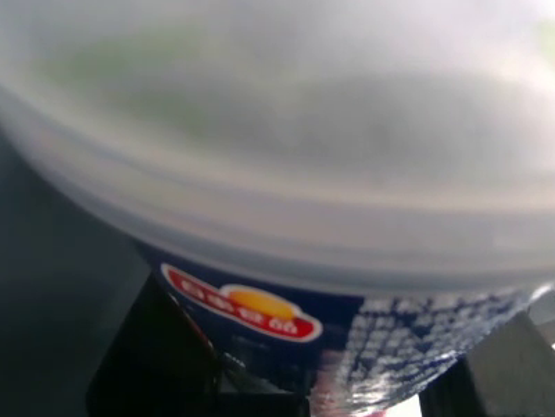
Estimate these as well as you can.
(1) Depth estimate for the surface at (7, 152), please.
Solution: I'd estimate 278 mm.
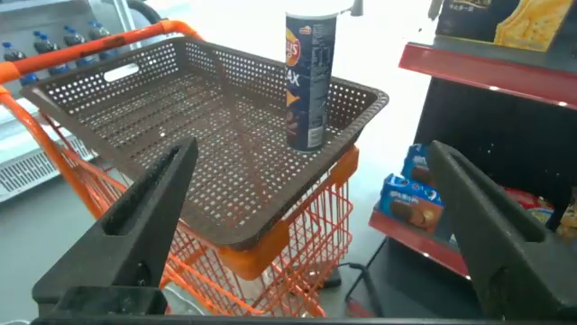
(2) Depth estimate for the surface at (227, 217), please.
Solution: I'd estimate 369 mm.
